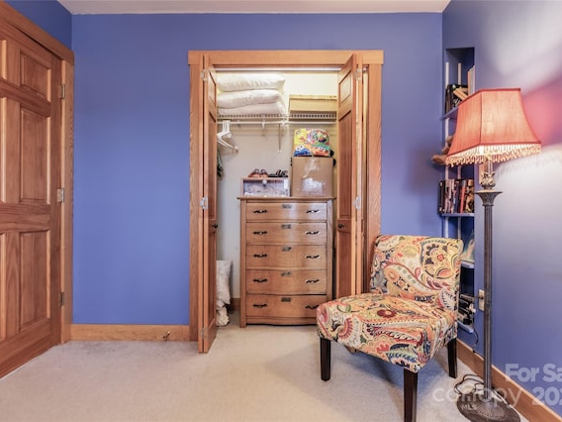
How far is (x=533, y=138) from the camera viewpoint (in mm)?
1179

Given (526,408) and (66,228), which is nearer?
(526,408)

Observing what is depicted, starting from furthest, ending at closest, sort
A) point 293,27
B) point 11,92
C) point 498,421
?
1. point 293,27
2. point 11,92
3. point 498,421

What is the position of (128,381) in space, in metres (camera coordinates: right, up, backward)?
(-0.89, -1.00, -1.70)

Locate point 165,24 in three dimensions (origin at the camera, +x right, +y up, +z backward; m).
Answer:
(-0.88, 1.44, -2.24)

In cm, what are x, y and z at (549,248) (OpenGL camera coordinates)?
(121, -17, -125)

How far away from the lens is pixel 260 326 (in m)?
2.52

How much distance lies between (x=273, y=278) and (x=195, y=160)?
1181 millimetres

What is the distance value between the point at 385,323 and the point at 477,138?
37.3 inches

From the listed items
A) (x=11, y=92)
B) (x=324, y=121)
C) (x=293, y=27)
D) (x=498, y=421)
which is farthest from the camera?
(x=324, y=121)

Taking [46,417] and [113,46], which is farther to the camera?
[113,46]

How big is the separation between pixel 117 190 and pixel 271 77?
1634mm

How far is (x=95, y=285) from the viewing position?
7.52ft

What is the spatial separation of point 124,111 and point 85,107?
0.99 ft

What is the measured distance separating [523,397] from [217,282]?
7.31ft

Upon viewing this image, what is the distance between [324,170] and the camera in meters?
2.68

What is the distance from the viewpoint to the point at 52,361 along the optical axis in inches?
77.0

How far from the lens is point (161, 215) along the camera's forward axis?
89.5 inches

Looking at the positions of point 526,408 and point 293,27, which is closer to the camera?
point 526,408

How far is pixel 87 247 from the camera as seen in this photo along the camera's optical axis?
2300 millimetres

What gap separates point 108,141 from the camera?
229 centimetres

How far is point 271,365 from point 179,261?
40.6 inches

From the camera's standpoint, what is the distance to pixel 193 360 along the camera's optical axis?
194cm
